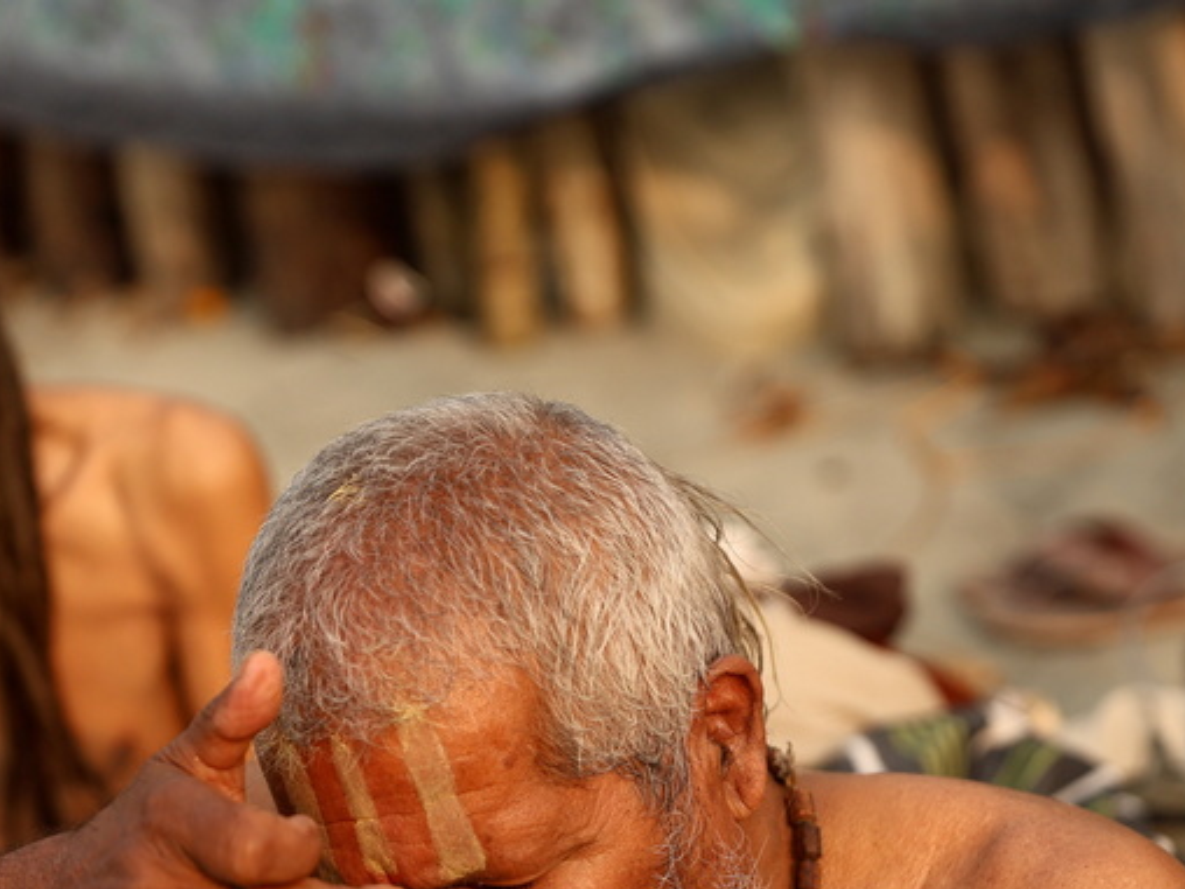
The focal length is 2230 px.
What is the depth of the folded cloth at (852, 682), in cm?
386.7
